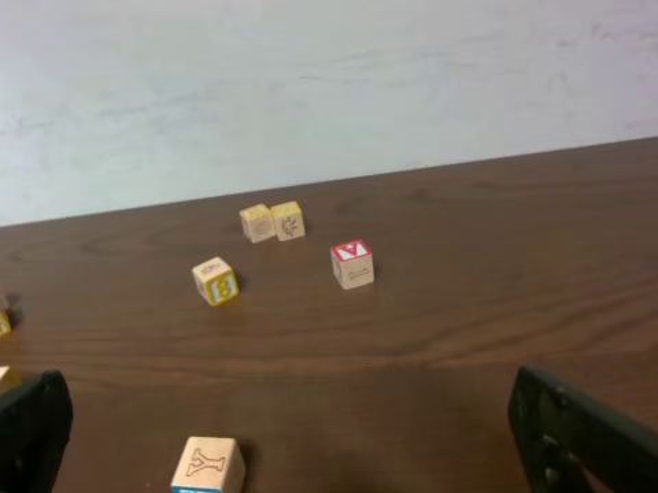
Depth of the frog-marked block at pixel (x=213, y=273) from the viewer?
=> 39.9 centimeters
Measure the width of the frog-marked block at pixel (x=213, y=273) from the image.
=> 3.4 centimeters
